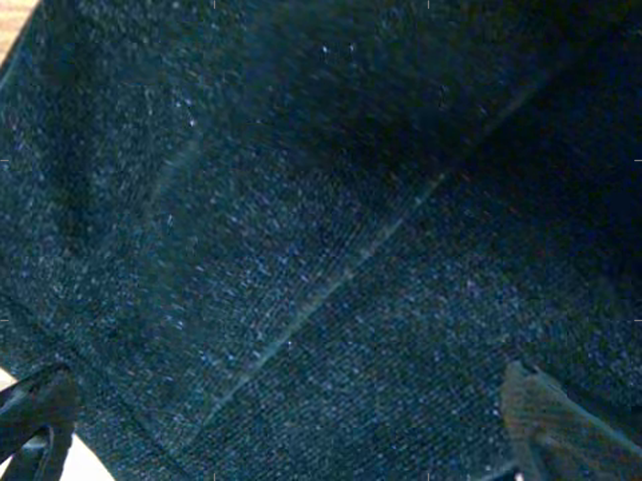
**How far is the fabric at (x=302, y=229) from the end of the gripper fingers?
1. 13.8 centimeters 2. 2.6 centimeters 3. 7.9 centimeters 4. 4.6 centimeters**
1.

